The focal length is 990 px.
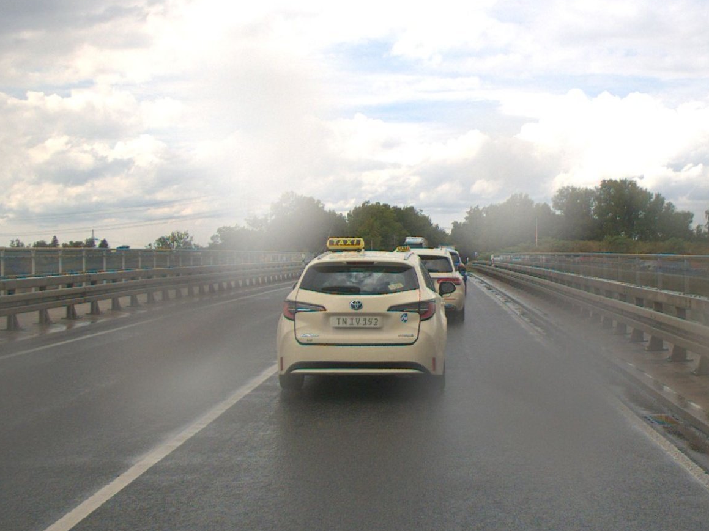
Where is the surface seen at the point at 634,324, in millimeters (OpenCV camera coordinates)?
(3950, 793, 13668)

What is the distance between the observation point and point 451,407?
9406 millimetres

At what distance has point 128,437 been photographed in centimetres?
810

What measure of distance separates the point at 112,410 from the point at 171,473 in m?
2.84

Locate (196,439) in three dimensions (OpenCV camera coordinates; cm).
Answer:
(-125, 132, 809)

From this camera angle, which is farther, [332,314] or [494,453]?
[332,314]

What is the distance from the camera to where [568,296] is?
2111cm

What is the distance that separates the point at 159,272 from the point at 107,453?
18.2m

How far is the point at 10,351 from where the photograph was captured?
1493 cm

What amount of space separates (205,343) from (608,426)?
28.9 feet

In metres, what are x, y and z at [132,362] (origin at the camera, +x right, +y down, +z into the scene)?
(-2.88, 1.20, 13.30)

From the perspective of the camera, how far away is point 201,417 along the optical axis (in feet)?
29.8

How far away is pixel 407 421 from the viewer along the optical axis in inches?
343

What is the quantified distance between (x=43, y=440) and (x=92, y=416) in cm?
110

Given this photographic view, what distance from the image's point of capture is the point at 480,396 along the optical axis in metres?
10.1

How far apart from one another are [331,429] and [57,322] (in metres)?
10.5

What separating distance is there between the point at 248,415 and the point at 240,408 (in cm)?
31

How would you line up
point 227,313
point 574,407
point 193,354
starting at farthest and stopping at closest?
point 227,313, point 193,354, point 574,407

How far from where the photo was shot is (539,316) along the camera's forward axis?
22.0m

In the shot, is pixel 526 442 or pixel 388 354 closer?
pixel 526 442

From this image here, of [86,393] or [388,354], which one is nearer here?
[388,354]

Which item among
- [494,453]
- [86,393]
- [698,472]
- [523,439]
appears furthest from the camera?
[86,393]

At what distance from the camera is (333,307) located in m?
9.59
